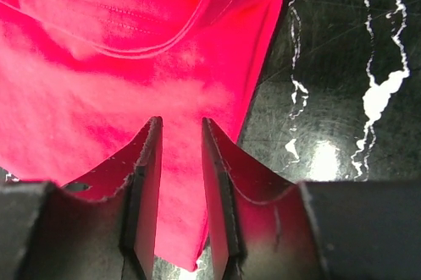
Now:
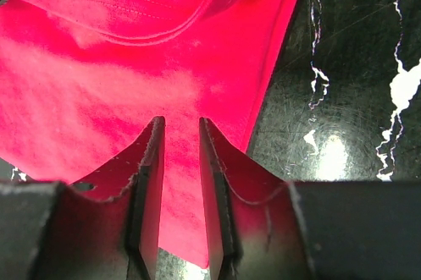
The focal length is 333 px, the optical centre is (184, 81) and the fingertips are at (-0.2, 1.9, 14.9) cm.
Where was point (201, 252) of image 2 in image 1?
[188, 256]
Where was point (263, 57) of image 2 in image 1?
[247, 70]
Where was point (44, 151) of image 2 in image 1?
[38, 157]
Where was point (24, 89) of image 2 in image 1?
[19, 96]
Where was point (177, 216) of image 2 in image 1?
[165, 220]
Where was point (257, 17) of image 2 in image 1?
[241, 33]
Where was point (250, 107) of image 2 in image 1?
[235, 116]
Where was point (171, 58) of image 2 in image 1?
[161, 70]
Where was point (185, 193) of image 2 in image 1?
[173, 198]
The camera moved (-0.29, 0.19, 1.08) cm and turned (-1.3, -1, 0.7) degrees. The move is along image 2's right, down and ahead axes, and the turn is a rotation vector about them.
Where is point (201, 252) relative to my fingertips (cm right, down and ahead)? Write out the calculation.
In image 1: (188, 256)
Lens distortion: small
Corrected for the turn = (188, 256) rotated by (1.3, 1, -0.7) degrees = (196, 246)
Shift in y = 246 - 252 = -6 px, too small to triangulate
Depth ≈ 20.7 cm
Right of the camera ≈ 1.0 cm
Down from the camera ≈ 10.8 cm
Offset = (right, down, depth) - fingertips = (1.0, 10.8, 20.7) - (-0.2, 1.9, 14.9) = (1.2, 8.9, 5.8) cm
Would closing now pinch that exact spot? no
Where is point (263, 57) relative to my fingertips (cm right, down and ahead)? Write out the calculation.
In image 1: (247, 70)
Lens distortion: small
Corrected for the turn = (247, 70) rotated by (1.3, 1, -0.7) degrees = (253, 62)
Shift in x = 253 - 263 = -10 px
Pixels from centre = 253 - 184 = 69 px
Depth = (focal length * move right - pixels from centre * move ahead) / shift = (333 * (-0.29) - 69 * 1.08) / (-10) = (-96.57 - 74.52) / (-10) = -171.09 / (-10) = 17.1 cm
Right of the camera = (x - centre x) * depth / focal length = (263 - 184) * 17.1 / 333 = 4.1 cm
Down from the camera = (y - centre y) * depth / focal length = (57 - 81) * 17.1 / 333 = -1.2 cm
Offset = (right, down, depth) - fingertips = (4.1, -1.2, 17.1) - (-0.2, 1.9, 14.9) = (4.3, -3.1, 2.2) cm
Would closing now pinch that exact spot? no
